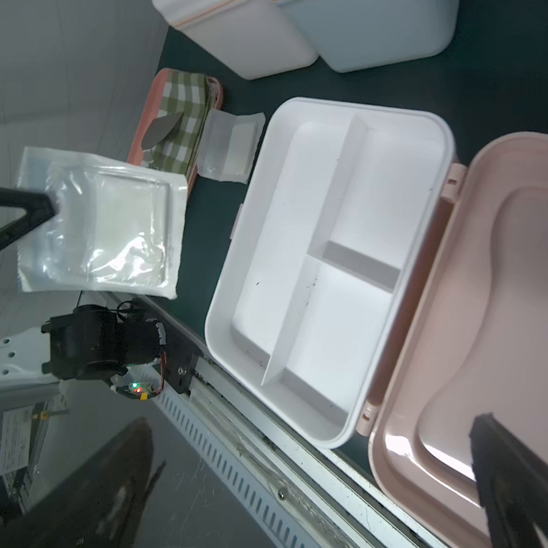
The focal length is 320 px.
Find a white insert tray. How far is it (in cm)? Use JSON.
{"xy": [352, 166], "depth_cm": 25.7}
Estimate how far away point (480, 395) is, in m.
0.197
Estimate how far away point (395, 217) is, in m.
0.232
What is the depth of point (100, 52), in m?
0.608
